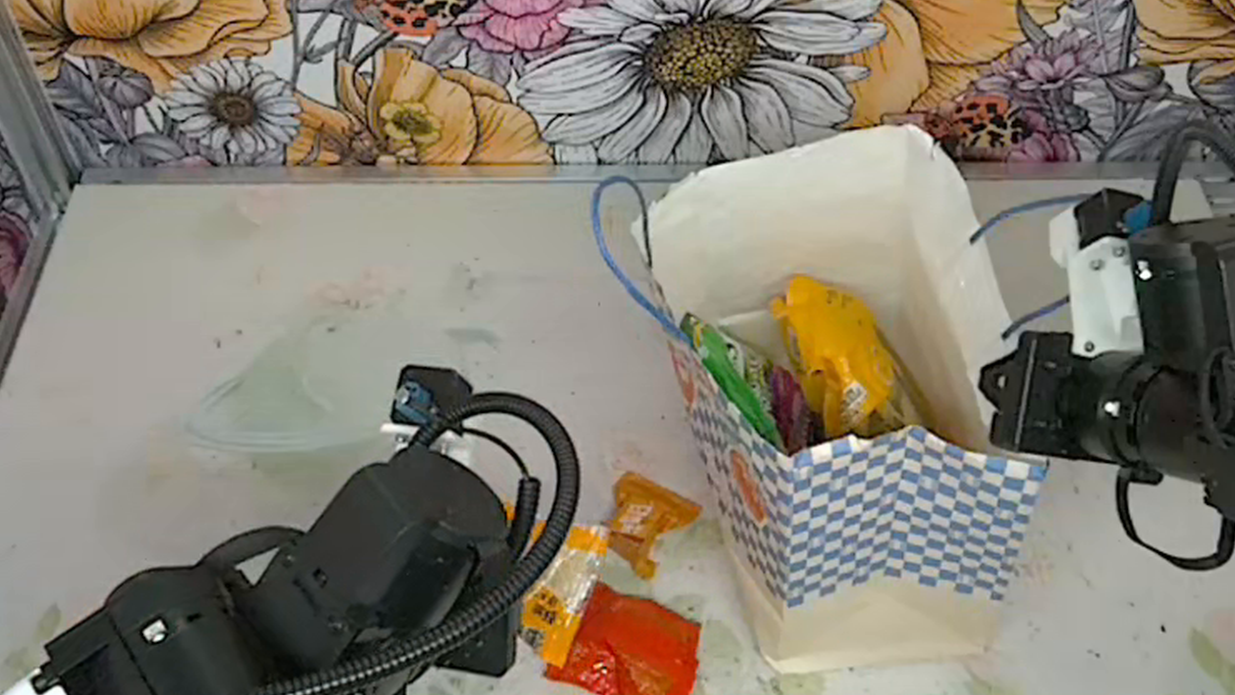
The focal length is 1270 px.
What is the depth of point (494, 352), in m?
1.09
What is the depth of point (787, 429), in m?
0.96
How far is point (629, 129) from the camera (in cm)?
123.5
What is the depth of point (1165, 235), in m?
0.60
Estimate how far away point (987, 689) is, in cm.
91.0
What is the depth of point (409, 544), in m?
0.49
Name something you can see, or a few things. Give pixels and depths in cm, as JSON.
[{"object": "small orange candy packet", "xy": [645, 510], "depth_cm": 97.5}]
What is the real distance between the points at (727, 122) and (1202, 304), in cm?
69.8
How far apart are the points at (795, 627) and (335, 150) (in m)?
0.66
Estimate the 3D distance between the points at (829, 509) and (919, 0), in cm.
55.3
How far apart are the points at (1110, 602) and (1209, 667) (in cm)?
7.8
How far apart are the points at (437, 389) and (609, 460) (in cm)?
43.2
